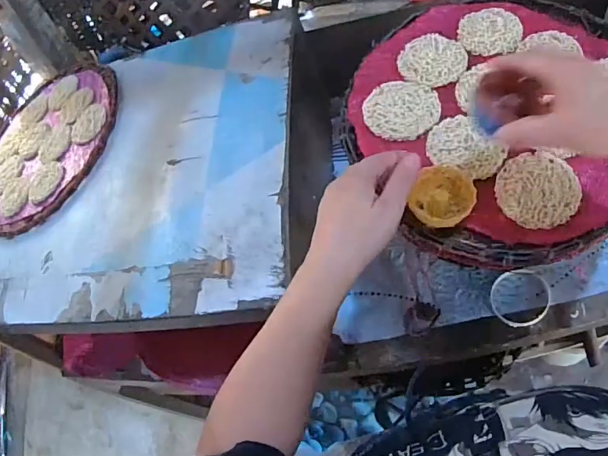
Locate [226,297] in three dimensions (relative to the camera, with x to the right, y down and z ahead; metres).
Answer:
(-0.088, 0.078, 0.536)

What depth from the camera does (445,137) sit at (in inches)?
18.06

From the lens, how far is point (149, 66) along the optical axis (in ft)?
2.63

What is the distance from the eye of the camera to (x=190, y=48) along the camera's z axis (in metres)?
0.80

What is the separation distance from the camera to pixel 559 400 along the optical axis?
0.32 metres

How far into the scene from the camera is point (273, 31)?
74.0 centimetres

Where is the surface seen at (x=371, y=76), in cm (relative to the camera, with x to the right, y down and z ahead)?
(7.5, -17.3, 53.0)

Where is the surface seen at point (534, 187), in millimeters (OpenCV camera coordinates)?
(208, -33, 400)

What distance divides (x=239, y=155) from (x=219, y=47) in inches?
9.87

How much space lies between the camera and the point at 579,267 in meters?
0.63

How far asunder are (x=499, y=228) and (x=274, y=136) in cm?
33.4

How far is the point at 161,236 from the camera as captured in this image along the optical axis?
612mm

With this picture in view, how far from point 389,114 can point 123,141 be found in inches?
17.65

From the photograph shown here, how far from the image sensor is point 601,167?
393mm

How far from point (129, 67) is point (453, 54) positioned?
603 mm

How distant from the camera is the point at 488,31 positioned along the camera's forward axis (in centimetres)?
51.1
